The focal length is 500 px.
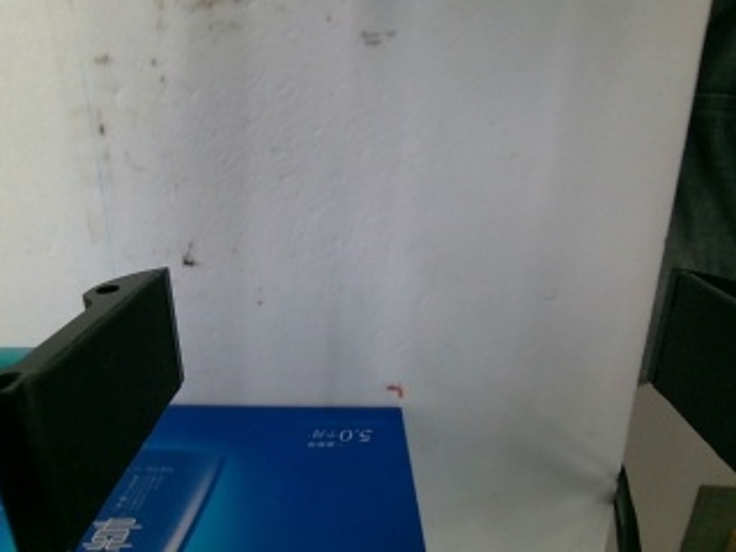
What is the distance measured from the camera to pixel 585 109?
24.9 cm

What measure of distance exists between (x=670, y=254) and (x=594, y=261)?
0.429 feet

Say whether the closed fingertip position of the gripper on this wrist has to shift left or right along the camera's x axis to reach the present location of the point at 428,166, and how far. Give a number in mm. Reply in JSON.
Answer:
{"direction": "right", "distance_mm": 21}

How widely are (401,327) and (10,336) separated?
0.705 feet

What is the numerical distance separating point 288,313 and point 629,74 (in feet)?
0.70

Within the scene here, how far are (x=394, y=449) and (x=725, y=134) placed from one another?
307mm

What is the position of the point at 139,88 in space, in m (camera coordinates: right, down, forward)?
(-0.109, -0.090, 0.238)

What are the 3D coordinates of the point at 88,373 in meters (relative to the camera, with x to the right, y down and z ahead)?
(-0.039, 0.014, 0.070)

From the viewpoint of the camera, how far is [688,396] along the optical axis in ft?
0.29

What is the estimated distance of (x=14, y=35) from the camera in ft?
0.75

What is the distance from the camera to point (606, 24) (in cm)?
23.7

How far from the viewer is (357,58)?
23.8 centimetres

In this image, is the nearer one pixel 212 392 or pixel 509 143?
pixel 509 143

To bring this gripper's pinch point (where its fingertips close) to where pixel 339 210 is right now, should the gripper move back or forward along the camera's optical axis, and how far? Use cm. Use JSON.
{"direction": "forward", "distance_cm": 14.6}

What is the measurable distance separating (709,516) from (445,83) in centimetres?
133.2

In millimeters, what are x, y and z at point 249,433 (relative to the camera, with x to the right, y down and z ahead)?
(-63, 83, 264)

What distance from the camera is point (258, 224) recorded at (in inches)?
10.22

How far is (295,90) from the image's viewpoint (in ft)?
0.79

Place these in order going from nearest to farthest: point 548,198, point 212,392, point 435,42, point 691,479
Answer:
point 435,42 < point 548,198 < point 212,392 < point 691,479

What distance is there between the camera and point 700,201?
1.163ft

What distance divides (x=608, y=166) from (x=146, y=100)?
0.768 feet

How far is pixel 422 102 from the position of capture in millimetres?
245

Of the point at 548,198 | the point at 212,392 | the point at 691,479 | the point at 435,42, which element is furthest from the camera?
the point at 691,479

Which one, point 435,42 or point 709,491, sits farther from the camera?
point 709,491

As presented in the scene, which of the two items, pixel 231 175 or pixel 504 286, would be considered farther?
pixel 504 286

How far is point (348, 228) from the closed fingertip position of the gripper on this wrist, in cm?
15.3

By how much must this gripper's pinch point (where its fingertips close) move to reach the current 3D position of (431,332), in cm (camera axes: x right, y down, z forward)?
(2.5, 2.4, 16.8)
